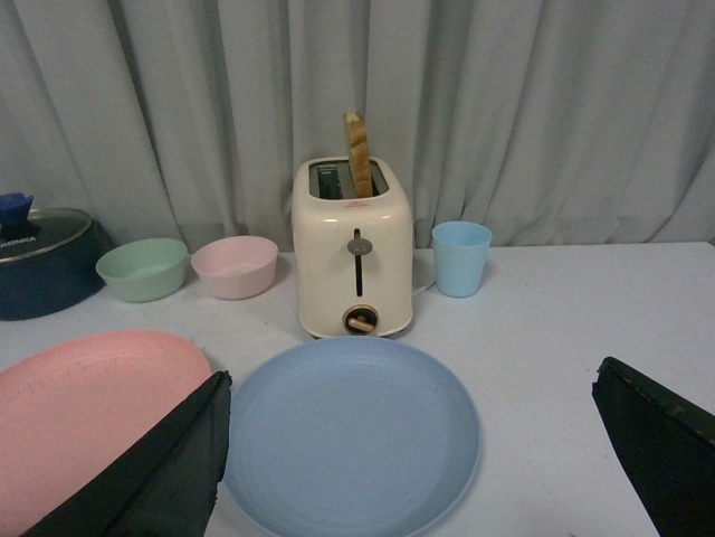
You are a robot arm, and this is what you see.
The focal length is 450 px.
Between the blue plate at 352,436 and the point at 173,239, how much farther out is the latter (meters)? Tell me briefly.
It's 0.262 metres deeper.
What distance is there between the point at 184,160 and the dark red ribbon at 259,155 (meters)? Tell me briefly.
I can't see the dark red ribbon here.
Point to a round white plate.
I can't find the round white plate in this picture.
